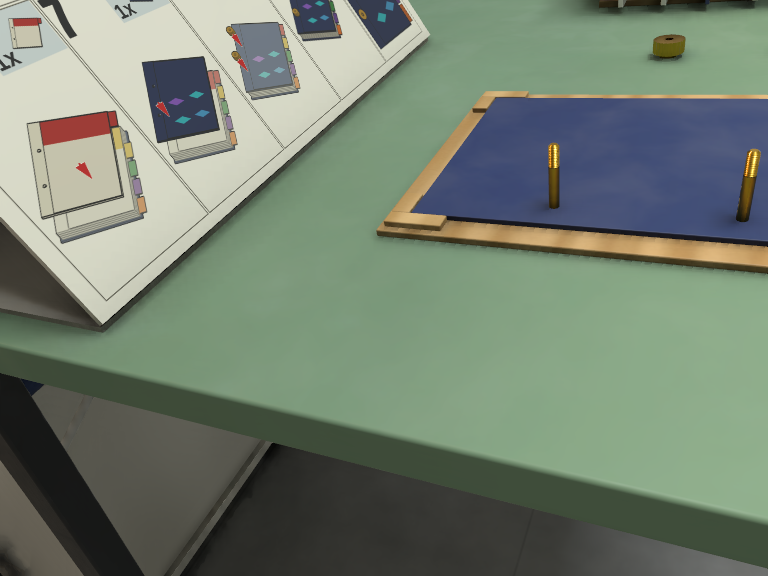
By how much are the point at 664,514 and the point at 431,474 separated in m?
0.075

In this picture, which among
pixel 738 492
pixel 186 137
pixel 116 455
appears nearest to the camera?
pixel 738 492

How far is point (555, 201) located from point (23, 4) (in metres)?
0.270

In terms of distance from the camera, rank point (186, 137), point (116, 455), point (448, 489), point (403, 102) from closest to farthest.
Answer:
point (186, 137)
point (403, 102)
point (116, 455)
point (448, 489)

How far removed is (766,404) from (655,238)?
0.097 metres

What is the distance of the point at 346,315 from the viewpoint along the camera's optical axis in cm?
28.6

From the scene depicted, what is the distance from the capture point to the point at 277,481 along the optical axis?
121.9 cm

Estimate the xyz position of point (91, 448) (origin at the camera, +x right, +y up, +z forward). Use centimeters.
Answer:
(-38.0, -20.8, 86.9)

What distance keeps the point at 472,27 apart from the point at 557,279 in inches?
16.04

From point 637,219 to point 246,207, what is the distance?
21.1 cm

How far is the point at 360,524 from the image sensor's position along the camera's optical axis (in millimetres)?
1118

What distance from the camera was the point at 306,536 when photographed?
1115 mm

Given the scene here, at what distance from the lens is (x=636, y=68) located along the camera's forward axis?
0.470m

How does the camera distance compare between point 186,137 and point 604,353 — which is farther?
point 186,137

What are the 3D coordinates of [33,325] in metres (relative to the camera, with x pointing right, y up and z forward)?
(-0.166, -0.018, 0.318)

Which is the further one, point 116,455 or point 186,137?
point 116,455

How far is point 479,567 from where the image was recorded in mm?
1023

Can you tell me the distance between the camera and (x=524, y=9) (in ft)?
2.098

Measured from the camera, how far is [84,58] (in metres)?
0.335

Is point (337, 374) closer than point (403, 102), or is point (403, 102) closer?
point (337, 374)

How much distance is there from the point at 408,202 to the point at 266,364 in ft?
0.401

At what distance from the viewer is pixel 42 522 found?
859 millimetres

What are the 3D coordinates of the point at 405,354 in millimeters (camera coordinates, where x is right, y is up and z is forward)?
(8, -26, 260)
